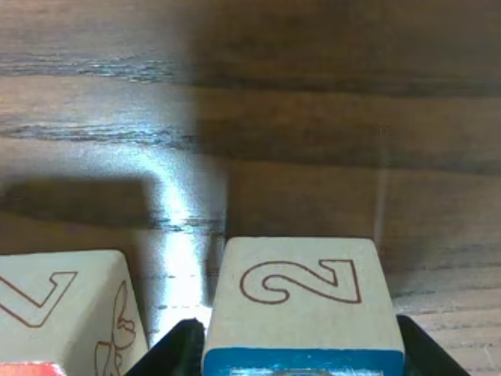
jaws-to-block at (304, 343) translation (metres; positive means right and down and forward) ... [+0.003, -0.019, -0.016]
